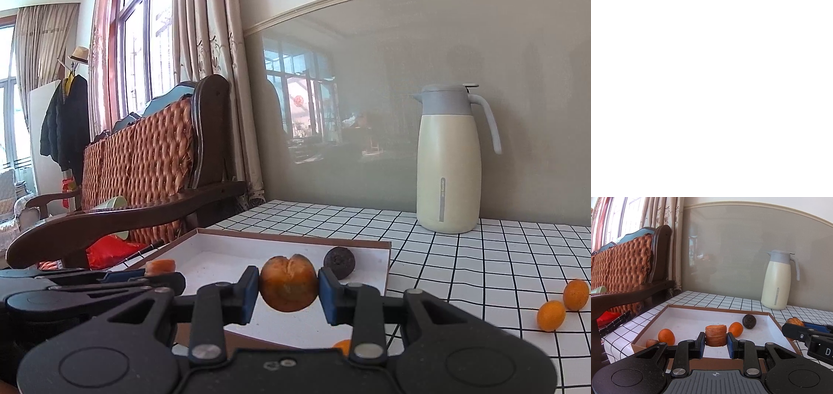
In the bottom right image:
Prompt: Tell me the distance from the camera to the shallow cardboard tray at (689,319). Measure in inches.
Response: 15.4

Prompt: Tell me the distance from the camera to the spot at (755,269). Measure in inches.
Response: 25.3

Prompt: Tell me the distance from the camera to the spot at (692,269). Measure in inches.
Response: 29.6

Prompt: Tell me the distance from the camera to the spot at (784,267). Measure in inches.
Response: 18.8

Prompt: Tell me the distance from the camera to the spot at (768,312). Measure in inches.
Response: 14.7

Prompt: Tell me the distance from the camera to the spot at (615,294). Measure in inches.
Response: 13.4

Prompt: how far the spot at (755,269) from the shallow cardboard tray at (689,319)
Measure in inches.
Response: 17.8

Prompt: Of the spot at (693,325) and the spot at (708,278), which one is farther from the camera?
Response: spot at (708,278)

